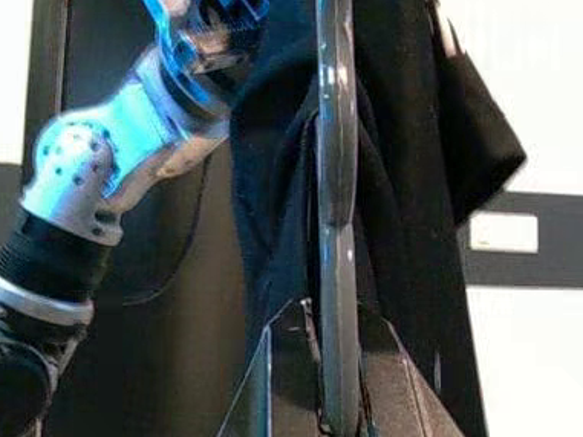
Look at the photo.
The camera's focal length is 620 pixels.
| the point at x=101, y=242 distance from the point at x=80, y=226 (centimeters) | 1.7 |
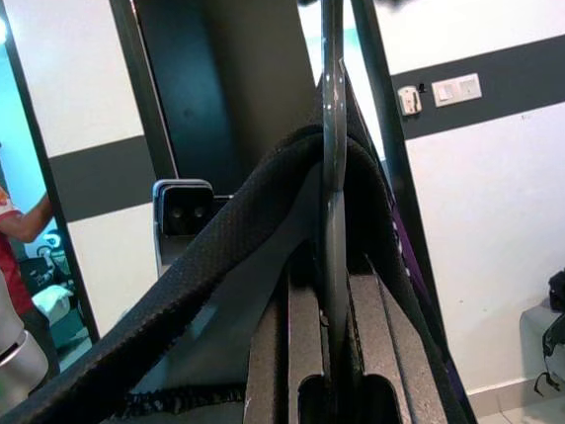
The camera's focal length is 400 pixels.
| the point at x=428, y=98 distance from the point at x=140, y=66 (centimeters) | 87.7 |
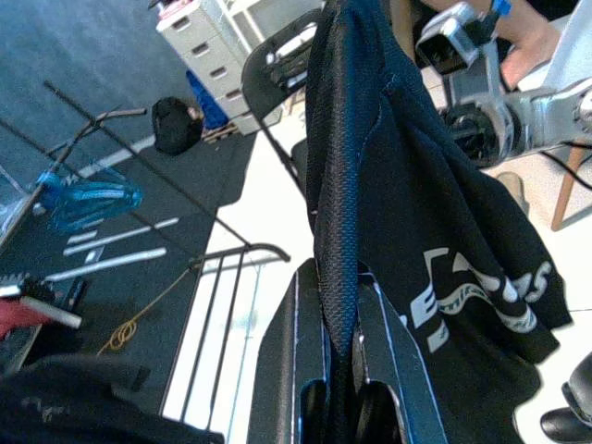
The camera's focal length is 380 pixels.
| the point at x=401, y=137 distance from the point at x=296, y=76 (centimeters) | 100.8 |
